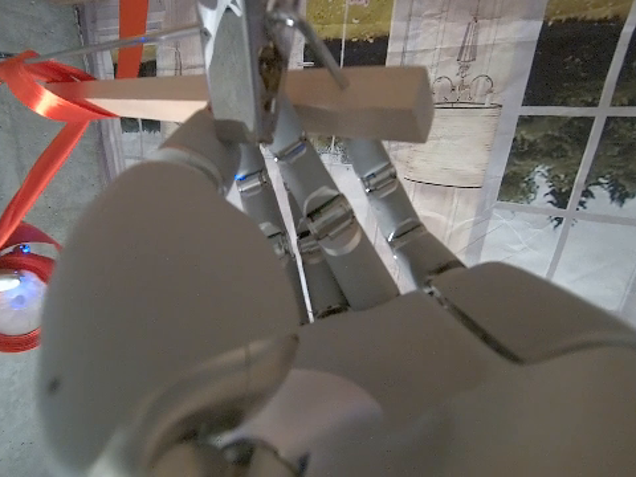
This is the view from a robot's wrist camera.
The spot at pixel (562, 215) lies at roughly 46.9 cm from the camera.
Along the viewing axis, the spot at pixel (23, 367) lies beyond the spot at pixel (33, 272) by 49.5 cm.
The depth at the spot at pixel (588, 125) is 44.2 cm.
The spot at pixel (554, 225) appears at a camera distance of 47.4 cm.
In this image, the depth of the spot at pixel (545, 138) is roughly 45.9 cm.
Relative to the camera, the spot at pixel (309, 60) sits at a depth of 54.6 cm.
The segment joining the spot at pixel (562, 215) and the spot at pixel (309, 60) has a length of 45.4 cm.
